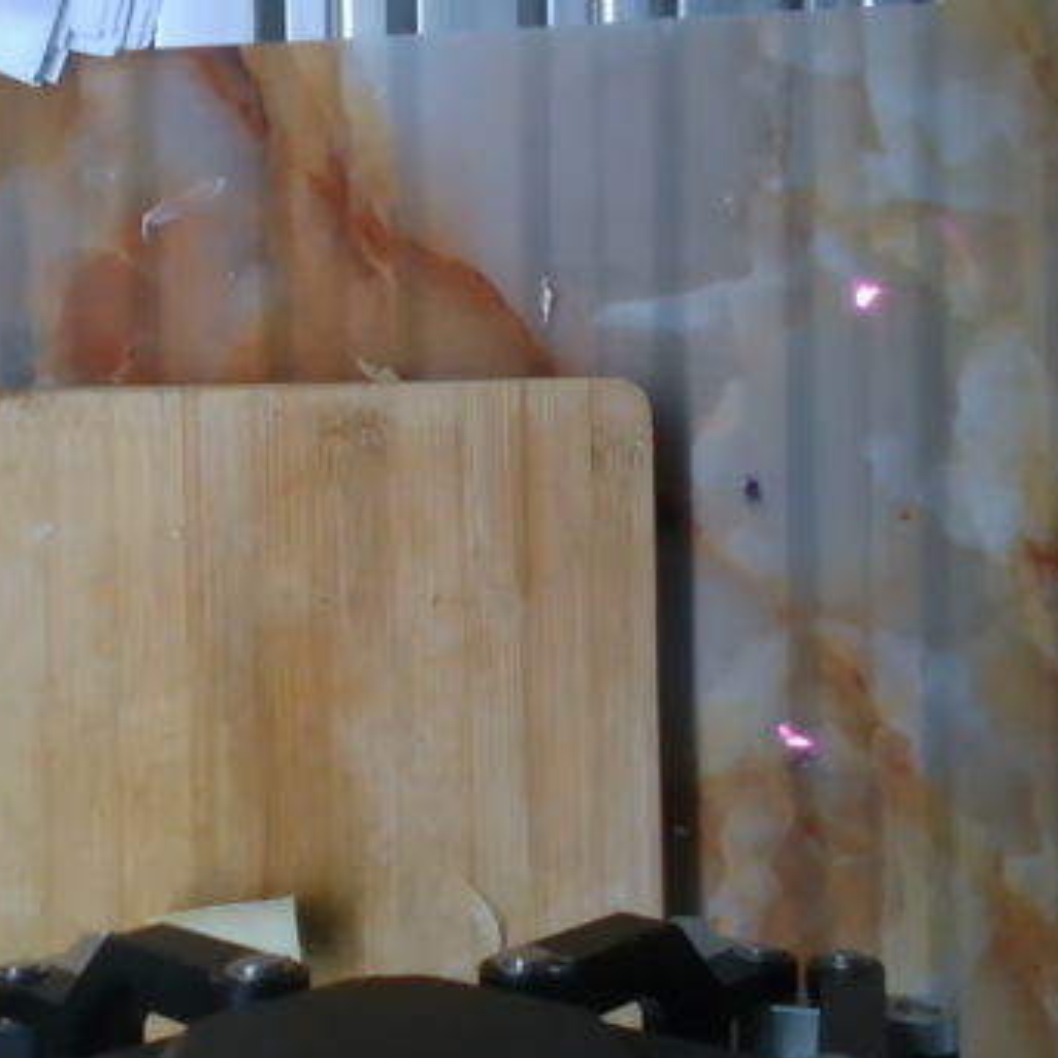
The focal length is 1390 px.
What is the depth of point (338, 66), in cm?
42.6
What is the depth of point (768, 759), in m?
0.428
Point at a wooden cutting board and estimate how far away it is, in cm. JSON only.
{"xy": [249, 614], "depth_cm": 40.7}
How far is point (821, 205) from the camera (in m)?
0.429
